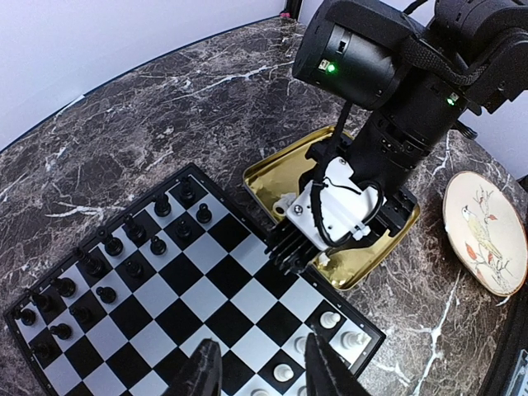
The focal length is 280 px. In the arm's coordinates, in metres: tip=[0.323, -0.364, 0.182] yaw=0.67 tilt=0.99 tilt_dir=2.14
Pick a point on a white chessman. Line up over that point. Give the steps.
White chessman: pixel (328, 319)
Going straight down, the gripper lands at: (236, 355)
Gap right in the picture ~ 0.083 m
Gap up in the picture ~ 0.030 m
Picture right, in the arm's axes = (cos(yaw), sin(yaw)) = (cos(0.67), sin(0.67)) = (0.784, 0.621)
Picture up, in the arm's axes = (-sin(yaw), cos(yaw)) = (-0.621, 0.784)
Move = gap right * picture right + gap up * picture up = 0.083 * (0.784, 0.621) + 0.030 * (-0.621, 0.784) = (0.046, 0.075) m
New position = tip + move = (0.323, -0.364) + (0.046, 0.075) = (0.369, -0.289) m
Distance to move = sqrt(0.046**2 + 0.075**2) = 0.088 m
Lined up before moving (within 0.02 m)? 0.088 >= 0.02, so no
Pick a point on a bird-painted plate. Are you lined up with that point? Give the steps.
Bird-painted plate: pixel (484, 228)
Going straight down, the gripper lands at: (236, 355)
Gap right in the picture ~ 0.363 m
Gap up in the picture ~ 0.133 m
Picture right, in the arm's axes = (cos(yaw), sin(yaw)) = (cos(0.67), sin(0.67)) = (0.784, 0.621)
Picture up, in the arm's axes = (-sin(yaw), cos(yaw)) = (-0.621, 0.784)
Move = gap right * picture right + gap up * picture up = 0.363 * (0.784, 0.621) + 0.133 * (-0.621, 0.784) = (0.202, 0.330) m
New position = tip + move = (0.323, -0.364) + (0.202, 0.330) = (0.525, -0.034) m
Distance to move = sqrt(0.202**2 + 0.330**2) = 0.387 m
Lined up (within 0.02 m)? 0.387 >= 0.02, so no
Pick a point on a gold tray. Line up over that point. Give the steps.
Gold tray: pixel (272, 177)
Going straight down, the gripper lands at: (236, 355)
Gap right in the picture ~ 0.038 m
Gap up in the picture ~ 0.198 m
Picture right, in the arm's axes = (cos(yaw), sin(yaw)) = (cos(0.67), sin(0.67)) = (0.784, 0.621)
Picture up, in the arm's axes = (-sin(yaw), cos(yaw)) = (-0.621, 0.784)
Move = gap right * picture right + gap up * picture up = 0.038 * (0.784, 0.621) + 0.198 * (-0.621, 0.784) = (-0.093, 0.179) m
New position = tip + move = (0.323, -0.364) + (-0.093, 0.179) = (0.230, -0.185) m
Distance to move = sqrt((-0.093)**2 + 0.179**2) = 0.202 m
Lined up before moving (within 0.02 m)? 0.202 >= 0.02, so no
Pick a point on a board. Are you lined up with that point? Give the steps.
Board: pixel (213, 286)
Going straight down, the gripper lands at: (236, 355)
Gap right in the picture ~ -0.023 m
Gap up in the picture ~ 0.063 m
Picture right, in the arm's axes = (cos(yaw), sin(yaw)) = (cos(0.67), sin(0.67)) = (0.784, 0.621)
Picture up, in the arm's axes = (-sin(yaw), cos(yaw)) = (-0.621, 0.784)
Move = gap right * picture right + gap up * picture up = -0.023 * (0.784, 0.621) + 0.063 * (-0.621, 0.784) = (-0.057, 0.035) m
New position = tip + move = (0.323, -0.364) + (-0.057, 0.035) = (0.266, -0.329) m
Distance to move = sqrt((-0.057)**2 + 0.035**2) = 0.067 m
Lined up (within 0.02 m)? 0.067 >= 0.02, so no
